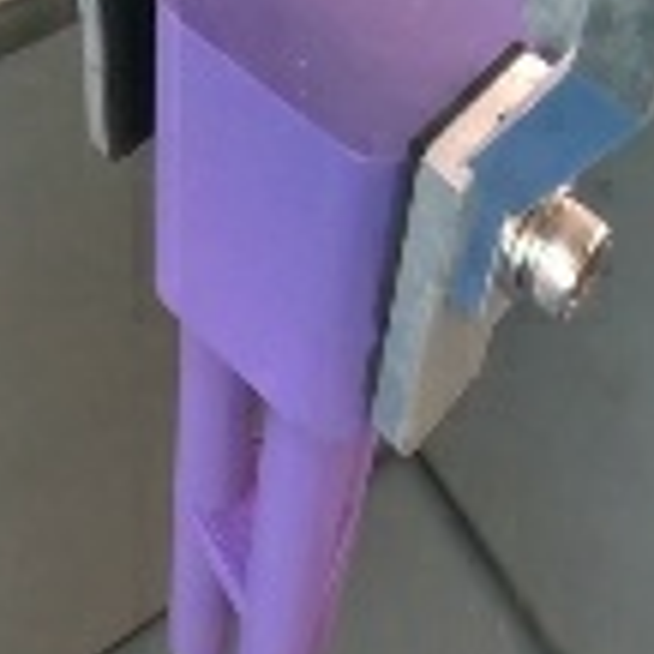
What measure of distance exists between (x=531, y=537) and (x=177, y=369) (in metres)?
0.186

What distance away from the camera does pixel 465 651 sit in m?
0.467

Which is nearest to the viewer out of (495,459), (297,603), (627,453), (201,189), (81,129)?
(201,189)

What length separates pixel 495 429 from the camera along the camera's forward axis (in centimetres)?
49.3

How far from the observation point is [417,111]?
5.25 inches

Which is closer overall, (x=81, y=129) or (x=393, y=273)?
(x=393, y=273)

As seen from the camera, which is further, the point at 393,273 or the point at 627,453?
the point at 627,453

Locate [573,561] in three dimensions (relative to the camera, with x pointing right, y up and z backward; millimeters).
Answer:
(117, -85, -464)

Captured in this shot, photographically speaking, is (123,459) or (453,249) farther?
(123,459)

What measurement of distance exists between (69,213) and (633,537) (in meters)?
0.283

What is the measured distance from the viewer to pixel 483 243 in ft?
0.416

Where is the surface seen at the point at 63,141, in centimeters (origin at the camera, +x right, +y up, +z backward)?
(-11.7, 6.2, -41.2)

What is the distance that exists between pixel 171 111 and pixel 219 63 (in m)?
0.015

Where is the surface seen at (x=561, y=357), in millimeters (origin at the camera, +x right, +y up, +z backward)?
(114, -12, -483)

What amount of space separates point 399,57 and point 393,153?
0.048 feet

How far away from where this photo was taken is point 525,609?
0.475m

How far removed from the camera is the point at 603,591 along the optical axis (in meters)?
0.456

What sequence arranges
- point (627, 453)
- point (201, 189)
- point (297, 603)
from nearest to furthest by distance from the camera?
1. point (201, 189)
2. point (297, 603)
3. point (627, 453)

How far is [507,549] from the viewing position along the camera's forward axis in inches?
18.88

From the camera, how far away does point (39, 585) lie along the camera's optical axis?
415 mm

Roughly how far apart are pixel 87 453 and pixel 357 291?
0.310 meters

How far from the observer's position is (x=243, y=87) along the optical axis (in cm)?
13.4

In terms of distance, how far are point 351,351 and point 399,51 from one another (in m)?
0.033
